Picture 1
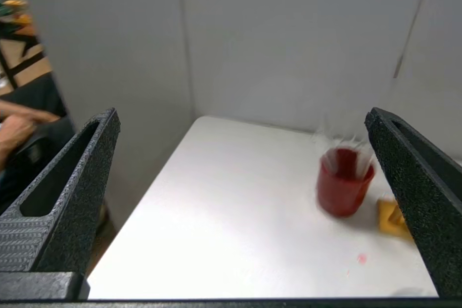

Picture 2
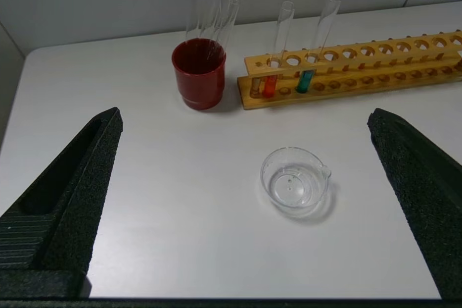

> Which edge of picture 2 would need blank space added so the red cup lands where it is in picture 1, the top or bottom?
top
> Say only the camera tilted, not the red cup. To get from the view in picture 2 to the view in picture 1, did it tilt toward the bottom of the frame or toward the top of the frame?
toward the top of the frame
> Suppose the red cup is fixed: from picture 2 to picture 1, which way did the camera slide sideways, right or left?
left
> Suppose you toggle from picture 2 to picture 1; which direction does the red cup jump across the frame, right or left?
right
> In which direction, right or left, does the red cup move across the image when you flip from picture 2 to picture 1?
right
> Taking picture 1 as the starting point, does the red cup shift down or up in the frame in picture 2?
up
